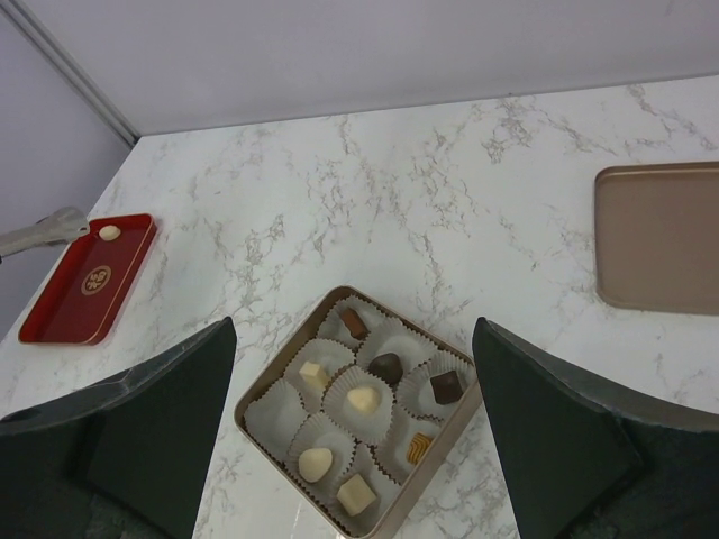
The chocolate located at (447, 390) is positioned to the gripper's right.
The lateral correction needed for the tan box located at (390, 521) is to the right.
The approach-axis offset between the TCP and the chocolate located at (447, 390) is 4.1 inches.
The tan box located at (390, 521) has a depth from the camera of 14.0 inches.
